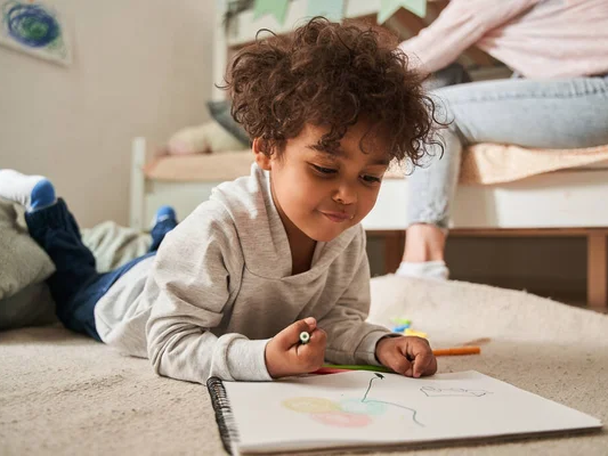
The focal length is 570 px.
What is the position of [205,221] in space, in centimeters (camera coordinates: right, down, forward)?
(-11, -1, 64)

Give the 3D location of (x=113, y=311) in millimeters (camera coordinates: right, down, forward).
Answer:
(-271, 119, 821)

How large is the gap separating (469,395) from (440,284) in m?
0.57

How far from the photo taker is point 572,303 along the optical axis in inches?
60.0

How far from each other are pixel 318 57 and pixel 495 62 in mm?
1403

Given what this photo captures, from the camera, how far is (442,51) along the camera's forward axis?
1.19 metres

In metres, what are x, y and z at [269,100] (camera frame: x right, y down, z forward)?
(-0.04, -0.14, 0.61)

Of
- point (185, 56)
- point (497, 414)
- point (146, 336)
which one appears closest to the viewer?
point (497, 414)

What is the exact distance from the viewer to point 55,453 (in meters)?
0.40

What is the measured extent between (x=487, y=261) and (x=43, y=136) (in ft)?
5.36

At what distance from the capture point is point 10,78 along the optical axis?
150 centimetres

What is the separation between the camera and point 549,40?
112 cm

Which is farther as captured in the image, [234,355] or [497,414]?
[234,355]

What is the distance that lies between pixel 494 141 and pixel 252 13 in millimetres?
1036

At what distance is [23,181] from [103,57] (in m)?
0.89

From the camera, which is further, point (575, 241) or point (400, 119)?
point (575, 241)

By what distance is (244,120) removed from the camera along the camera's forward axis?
2.19 feet

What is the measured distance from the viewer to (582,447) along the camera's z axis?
42cm

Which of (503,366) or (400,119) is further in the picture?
(503,366)

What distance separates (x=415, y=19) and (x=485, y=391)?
1422mm

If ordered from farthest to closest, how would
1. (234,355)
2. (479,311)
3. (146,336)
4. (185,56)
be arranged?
(185,56) > (479,311) > (146,336) > (234,355)

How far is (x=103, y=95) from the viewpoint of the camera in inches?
70.4

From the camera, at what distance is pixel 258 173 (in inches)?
27.7
